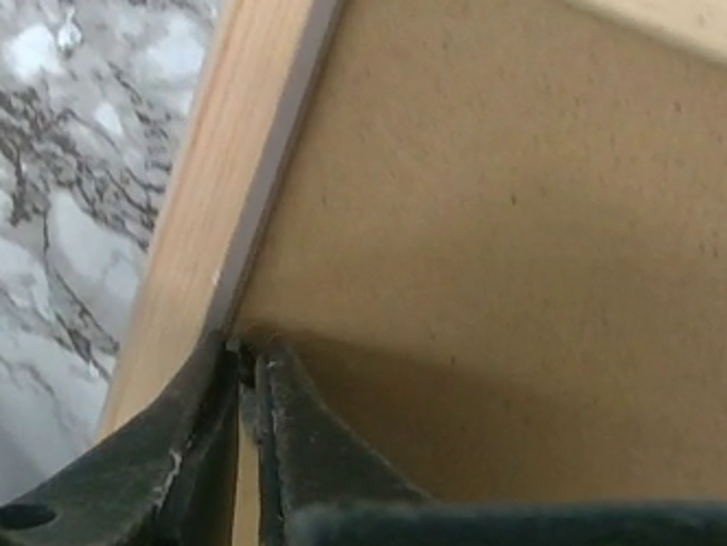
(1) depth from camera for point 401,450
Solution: 0.146 m
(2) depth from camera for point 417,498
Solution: 0.081 m
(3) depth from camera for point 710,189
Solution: 0.115 m
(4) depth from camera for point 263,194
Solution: 0.138 m
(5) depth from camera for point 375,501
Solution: 0.079 m
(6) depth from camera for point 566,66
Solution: 0.119 m
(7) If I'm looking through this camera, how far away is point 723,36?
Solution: 0.101 m
